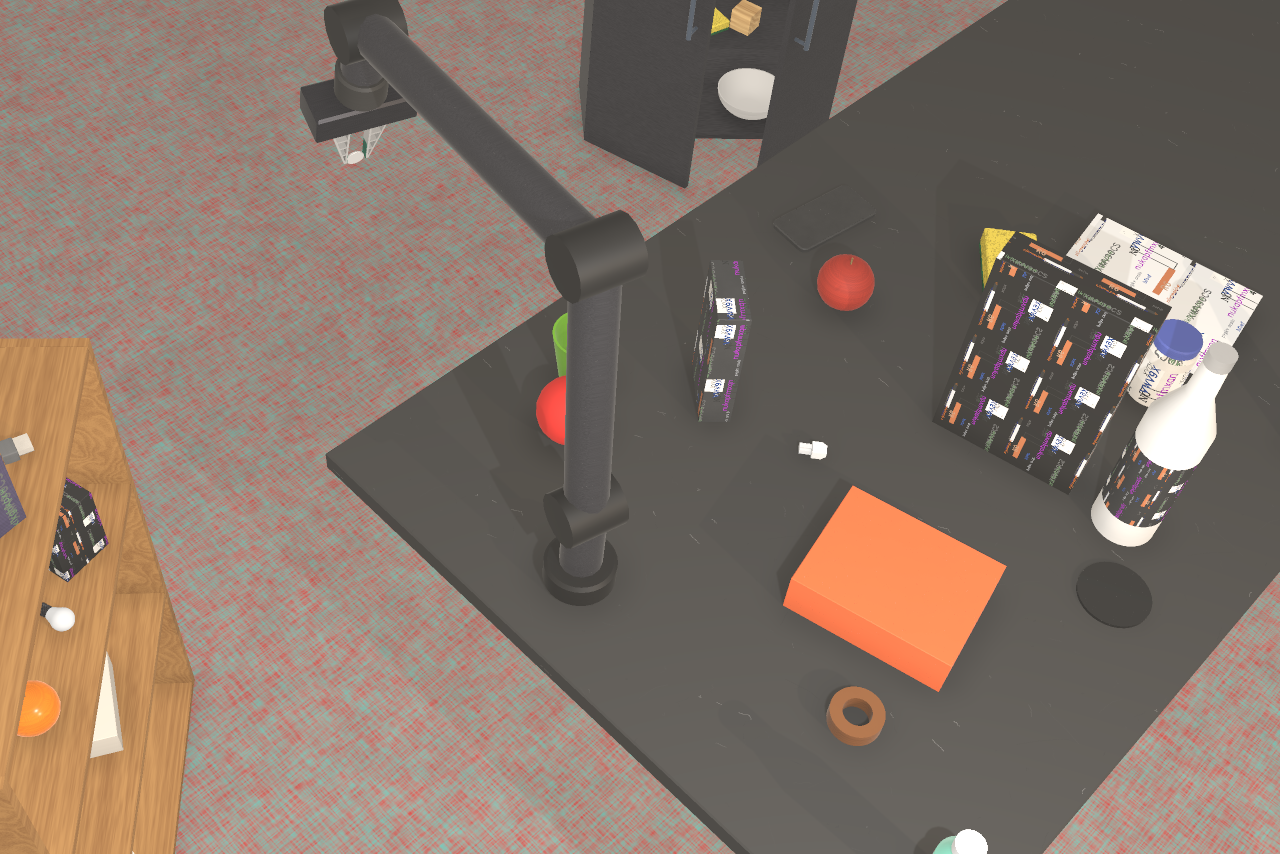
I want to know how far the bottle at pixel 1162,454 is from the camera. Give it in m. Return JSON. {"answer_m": 1.59}
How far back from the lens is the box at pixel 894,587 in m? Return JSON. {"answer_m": 1.59}
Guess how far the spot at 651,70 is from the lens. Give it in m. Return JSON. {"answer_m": 3.18}
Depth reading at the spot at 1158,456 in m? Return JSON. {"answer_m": 1.59}
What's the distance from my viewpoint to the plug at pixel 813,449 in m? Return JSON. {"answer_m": 1.75}
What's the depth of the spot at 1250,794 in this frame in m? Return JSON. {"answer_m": 2.54}
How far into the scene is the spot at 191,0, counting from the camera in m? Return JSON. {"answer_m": 3.63}
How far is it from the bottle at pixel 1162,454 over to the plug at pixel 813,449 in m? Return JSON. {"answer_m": 0.39}
